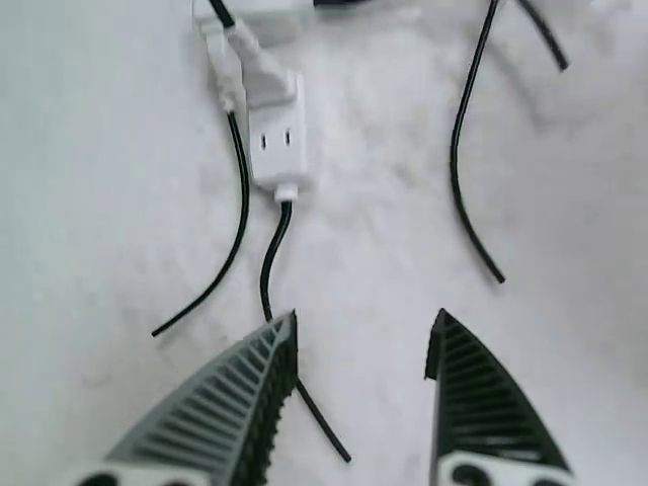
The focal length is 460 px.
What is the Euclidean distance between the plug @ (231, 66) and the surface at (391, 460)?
It comes to 18.6 cm.

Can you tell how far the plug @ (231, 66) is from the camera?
Depth: 20.6 cm.

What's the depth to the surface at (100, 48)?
It's roughly 23.3 cm from the lens.

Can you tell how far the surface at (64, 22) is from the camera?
The camera is 23.8 cm from the surface at (64, 22).

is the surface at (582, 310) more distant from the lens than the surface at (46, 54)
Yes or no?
No

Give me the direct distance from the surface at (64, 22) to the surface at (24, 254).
Straight line: 12.3 cm.

